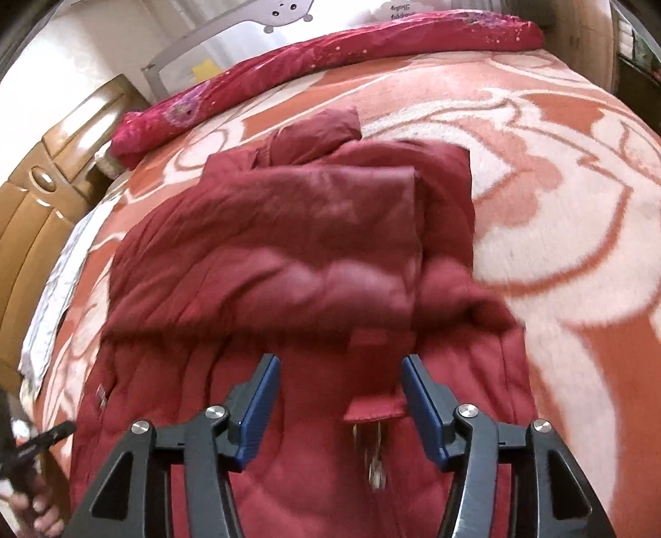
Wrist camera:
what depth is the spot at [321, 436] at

13.5 centimetres

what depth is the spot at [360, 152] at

20.2 centimetres

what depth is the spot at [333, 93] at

52.1 centimetres

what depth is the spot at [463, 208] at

18.9 centimetres

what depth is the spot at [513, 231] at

20.3 centimetres

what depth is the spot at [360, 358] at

13.6 centimetres

